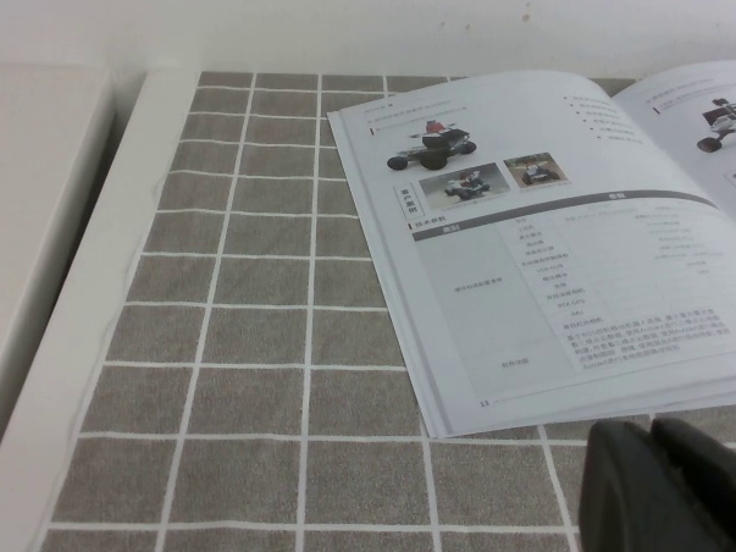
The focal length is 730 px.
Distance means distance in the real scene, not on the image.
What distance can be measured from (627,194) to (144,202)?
0.282 m

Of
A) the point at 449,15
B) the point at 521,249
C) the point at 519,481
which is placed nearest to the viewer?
the point at 519,481

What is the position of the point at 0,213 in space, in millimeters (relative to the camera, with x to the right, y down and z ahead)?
(-207, -35, 415)

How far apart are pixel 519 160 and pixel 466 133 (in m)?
0.047

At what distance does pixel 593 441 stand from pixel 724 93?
1.631ft

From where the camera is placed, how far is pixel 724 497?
88mm

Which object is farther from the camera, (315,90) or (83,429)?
(315,90)

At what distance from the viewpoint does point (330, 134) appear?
504mm

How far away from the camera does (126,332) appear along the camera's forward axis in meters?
0.343

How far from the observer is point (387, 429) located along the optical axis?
30.7cm

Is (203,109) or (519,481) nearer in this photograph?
(519,481)

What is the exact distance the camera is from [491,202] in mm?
433

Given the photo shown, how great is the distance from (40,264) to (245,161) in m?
0.142

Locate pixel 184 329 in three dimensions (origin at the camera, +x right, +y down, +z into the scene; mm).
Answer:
(-87, 25, 347)

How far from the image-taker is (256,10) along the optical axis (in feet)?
1.780

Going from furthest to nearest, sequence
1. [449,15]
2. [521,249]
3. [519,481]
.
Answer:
[449,15]
[521,249]
[519,481]

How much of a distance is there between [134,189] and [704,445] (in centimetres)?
39.0

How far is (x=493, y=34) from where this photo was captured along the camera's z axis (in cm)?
56.8

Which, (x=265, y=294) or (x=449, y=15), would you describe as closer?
(x=265, y=294)

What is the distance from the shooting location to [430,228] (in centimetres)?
41.6

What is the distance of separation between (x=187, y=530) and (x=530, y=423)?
0.477 ft

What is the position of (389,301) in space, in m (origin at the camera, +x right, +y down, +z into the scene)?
(0.011, 0.013, 0.369)

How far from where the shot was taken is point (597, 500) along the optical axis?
0.104m
